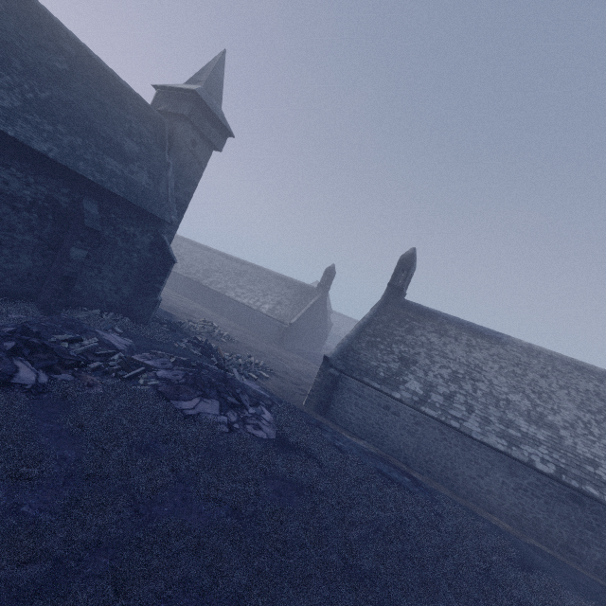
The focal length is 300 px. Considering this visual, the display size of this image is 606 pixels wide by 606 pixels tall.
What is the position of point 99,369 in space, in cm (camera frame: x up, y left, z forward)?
(-246, 747, 1115)

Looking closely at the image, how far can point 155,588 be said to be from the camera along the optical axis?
180 inches

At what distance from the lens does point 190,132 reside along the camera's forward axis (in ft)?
68.2

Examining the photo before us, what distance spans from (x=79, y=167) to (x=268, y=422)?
14590mm

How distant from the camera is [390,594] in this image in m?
6.57

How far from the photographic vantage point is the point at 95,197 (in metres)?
15.3

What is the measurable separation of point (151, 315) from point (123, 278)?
2.72 m

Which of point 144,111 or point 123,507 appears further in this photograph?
point 144,111

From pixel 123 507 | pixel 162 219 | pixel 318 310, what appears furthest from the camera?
pixel 318 310

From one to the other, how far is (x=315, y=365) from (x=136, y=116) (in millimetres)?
27097

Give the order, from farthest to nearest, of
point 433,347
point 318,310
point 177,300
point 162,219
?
point 318,310 > point 177,300 > point 433,347 > point 162,219

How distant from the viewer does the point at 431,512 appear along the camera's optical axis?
11.6 m

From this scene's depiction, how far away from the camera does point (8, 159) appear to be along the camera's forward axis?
482 inches

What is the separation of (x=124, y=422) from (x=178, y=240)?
53.6 meters

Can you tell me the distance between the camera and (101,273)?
664 inches

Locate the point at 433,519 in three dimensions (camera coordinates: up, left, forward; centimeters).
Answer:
(-741, -446, 1038)

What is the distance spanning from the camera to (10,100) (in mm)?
12211

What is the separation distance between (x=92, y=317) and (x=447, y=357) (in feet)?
67.1

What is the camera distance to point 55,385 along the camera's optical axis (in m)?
8.89

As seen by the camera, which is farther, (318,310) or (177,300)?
(318,310)

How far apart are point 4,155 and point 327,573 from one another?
17.9 m

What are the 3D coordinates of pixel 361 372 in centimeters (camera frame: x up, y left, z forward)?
(-406, -340, 1769)

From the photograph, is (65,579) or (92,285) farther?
(92,285)
